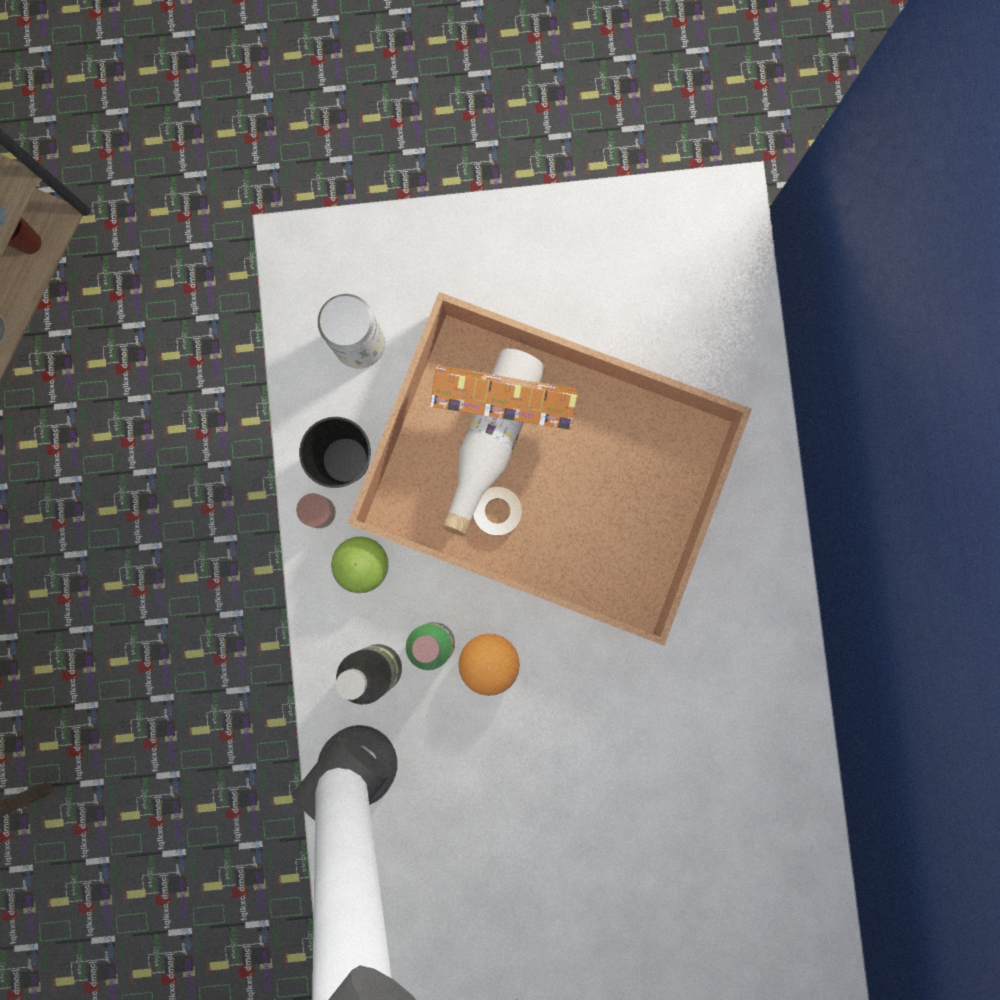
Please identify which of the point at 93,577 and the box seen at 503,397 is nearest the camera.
The box seen at 503,397
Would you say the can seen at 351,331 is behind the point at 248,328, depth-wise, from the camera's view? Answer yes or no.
No
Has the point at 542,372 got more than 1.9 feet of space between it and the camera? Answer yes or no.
Yes
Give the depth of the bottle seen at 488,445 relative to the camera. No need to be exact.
4 feet
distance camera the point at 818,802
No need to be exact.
4 feet
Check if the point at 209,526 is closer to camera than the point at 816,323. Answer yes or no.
No
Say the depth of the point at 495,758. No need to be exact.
4 feet
